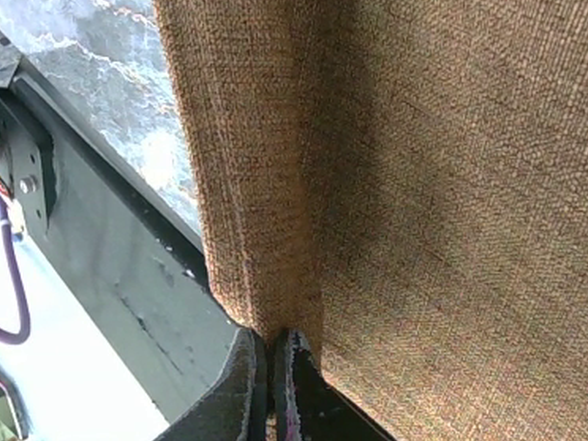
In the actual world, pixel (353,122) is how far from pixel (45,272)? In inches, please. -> about 13.5 in
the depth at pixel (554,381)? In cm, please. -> about 14.0 cm
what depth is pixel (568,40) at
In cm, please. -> about 11.6 cm
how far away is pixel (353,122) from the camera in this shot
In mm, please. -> about 158 mm
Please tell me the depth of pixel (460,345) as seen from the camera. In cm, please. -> about 15.7 cm
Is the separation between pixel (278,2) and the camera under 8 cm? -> no
